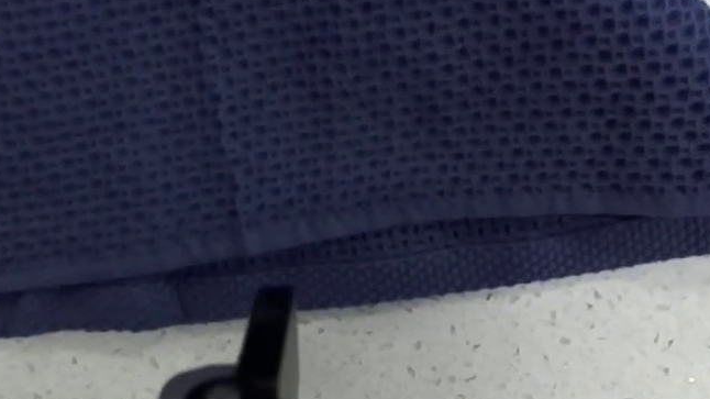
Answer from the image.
Prompt: What is the depth value of the surface at <401, 85>?
[A] 22.1cm [B] 12.5cm
Response: A

Prompt: How far from the camera would you say the surface at <161, 188> is?
[A] 36.4cm [B] 56.2cm [C] 23.5cm
Response: C

Prompt: Check: the surface at <124, 70> nearer than 50cm to camera?
[A] Yes [B] No
Response: A

Prompt: How far from the camera would you say the surface at <258, 173> is?
[A] 4.6cm [B] 13.6cm [C] 7.9cm [D] 23.5cm
Response: D

